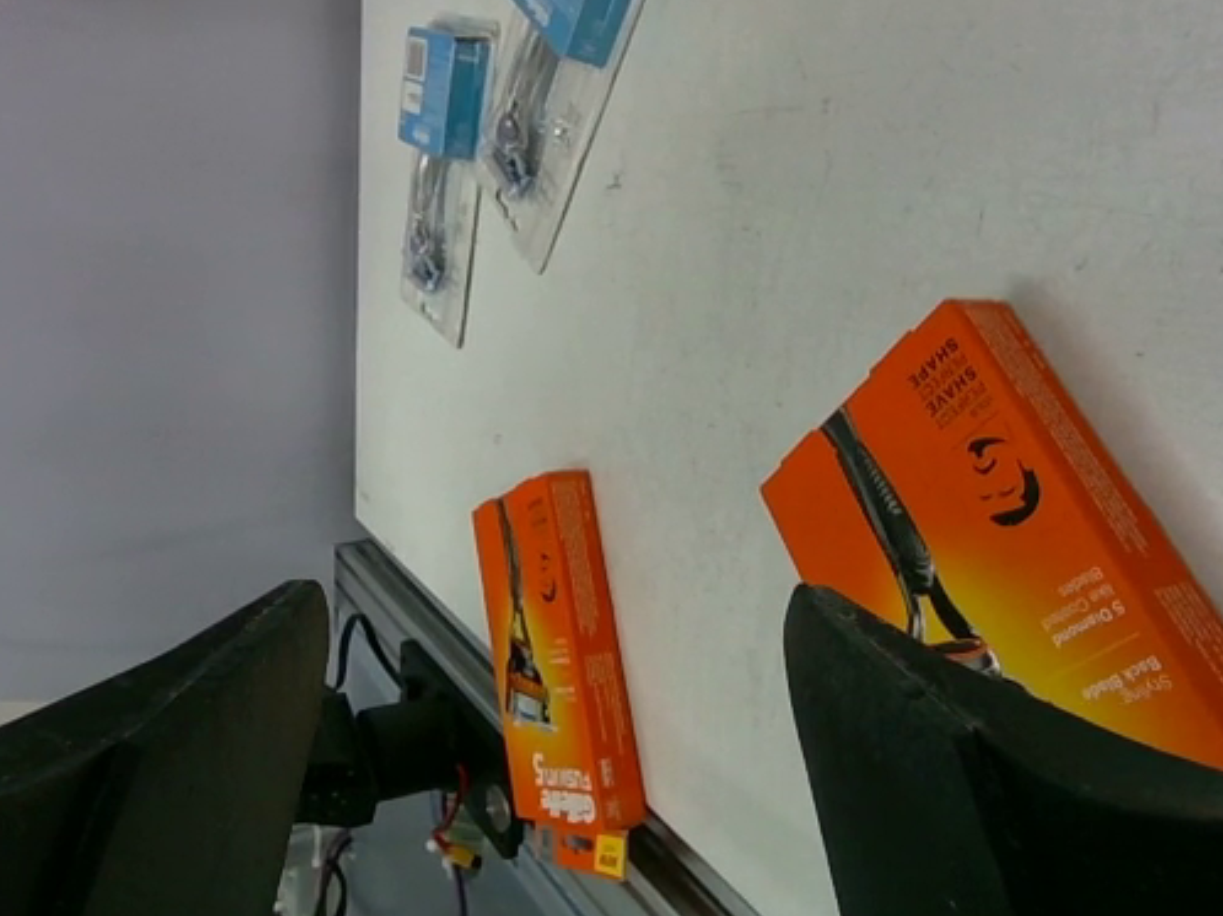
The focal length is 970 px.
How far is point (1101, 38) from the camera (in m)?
0.247
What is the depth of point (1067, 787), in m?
0.067
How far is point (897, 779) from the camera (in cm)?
9.7
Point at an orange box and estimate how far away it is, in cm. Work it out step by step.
Location: (539, 534)
Edge pixels: (527, 482), (591, 870)
Apparent size = sqrt((591 - 527)^2 + (870 - 482)^2) = 393 px
Real size ≈ 19.7 cm
Distance from the camera = focal length * real size / apparent size = 970 * 19.7 / 393 = 48.6 cm
